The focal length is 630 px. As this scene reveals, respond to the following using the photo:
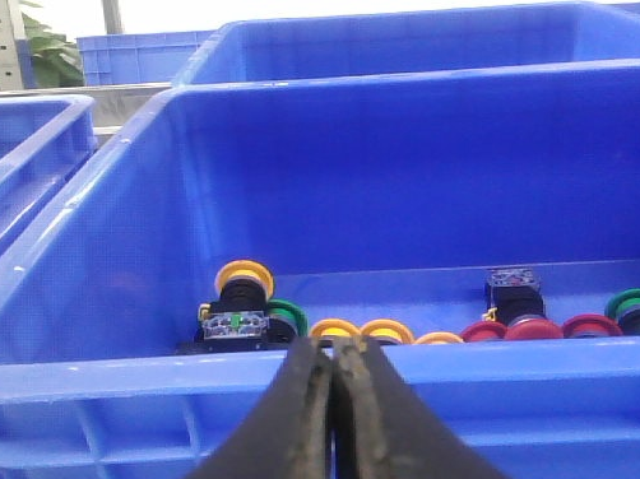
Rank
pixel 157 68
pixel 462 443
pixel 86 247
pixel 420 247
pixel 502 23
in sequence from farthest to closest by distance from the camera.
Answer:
pixel 157 68 → pixel 502 23 → pixel 420 247 → pixel 86 247 → pixel 462 443

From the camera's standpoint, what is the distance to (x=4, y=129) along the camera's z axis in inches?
17.97

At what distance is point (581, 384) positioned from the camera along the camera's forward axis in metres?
0.18

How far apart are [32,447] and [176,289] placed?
234 millimetres

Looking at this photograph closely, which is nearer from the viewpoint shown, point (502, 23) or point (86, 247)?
point (86, 247)

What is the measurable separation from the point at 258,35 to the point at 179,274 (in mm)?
389

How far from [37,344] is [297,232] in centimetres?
27.6

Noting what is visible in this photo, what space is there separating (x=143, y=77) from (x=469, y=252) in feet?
3.61

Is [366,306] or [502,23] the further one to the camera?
[502,23]

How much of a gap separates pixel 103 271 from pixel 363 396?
23.2 cm

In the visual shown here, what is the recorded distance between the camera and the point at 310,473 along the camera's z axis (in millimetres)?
74

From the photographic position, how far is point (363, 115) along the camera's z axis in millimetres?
443

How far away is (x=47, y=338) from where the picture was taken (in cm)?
24.0

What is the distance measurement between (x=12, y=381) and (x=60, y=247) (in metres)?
0.09

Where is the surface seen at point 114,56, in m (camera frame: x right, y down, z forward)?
(-0.459, -0.408, 1.419)

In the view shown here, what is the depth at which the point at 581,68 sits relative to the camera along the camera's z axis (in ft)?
1.39

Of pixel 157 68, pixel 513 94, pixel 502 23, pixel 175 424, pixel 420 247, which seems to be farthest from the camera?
pixel 157 68

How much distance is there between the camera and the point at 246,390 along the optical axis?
173 millimetres

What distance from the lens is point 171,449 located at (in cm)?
18.9

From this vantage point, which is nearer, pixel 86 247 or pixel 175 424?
pixel 175 424

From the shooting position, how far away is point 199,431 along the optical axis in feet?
0.61

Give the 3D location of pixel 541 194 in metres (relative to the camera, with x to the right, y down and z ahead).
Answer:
(0.164, -0.034, 0.466)

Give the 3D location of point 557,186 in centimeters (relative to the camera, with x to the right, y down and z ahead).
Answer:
(17.6, -3.9, 46.3)
